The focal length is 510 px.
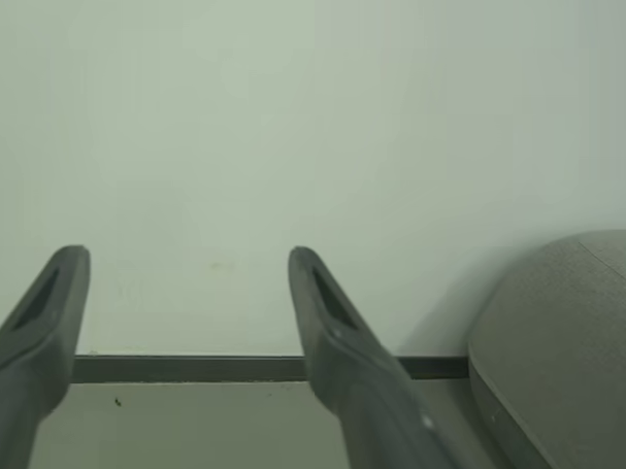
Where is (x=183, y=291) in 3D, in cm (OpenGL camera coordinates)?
(-16.5, -7.4, -63.1)

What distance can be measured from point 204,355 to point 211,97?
37.3 cm

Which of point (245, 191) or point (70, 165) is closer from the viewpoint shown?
point (70, 165)

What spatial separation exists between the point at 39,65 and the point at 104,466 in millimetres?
470

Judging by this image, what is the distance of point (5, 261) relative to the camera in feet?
1.711

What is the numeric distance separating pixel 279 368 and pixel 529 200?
40.8cm

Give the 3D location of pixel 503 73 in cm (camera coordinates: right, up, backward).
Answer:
(20.8, 17.9, -61.9)

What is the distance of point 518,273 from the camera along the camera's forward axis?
0.740 meters

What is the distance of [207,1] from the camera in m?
0.465

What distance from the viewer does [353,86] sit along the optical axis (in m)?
0.565

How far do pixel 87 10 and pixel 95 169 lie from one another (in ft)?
0.528

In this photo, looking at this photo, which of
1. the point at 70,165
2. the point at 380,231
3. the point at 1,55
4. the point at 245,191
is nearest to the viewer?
the point at 1,55

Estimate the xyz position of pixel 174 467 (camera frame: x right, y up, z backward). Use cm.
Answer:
(-16.7, -29.4, -59.7)

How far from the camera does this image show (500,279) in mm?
804

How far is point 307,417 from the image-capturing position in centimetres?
73.6

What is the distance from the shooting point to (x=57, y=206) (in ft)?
1.679

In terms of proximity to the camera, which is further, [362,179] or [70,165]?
[362,179]

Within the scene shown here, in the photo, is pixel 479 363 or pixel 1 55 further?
pixel 479 363

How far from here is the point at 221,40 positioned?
0.488 m

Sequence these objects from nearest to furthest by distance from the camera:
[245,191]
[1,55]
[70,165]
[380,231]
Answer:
1. [1,55]
2. [70,165]
3. [245,191]
4. [380,231]

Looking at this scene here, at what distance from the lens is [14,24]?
40.9 cm

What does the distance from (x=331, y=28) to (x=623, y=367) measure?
46.4 cm

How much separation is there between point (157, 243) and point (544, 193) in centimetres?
50.6
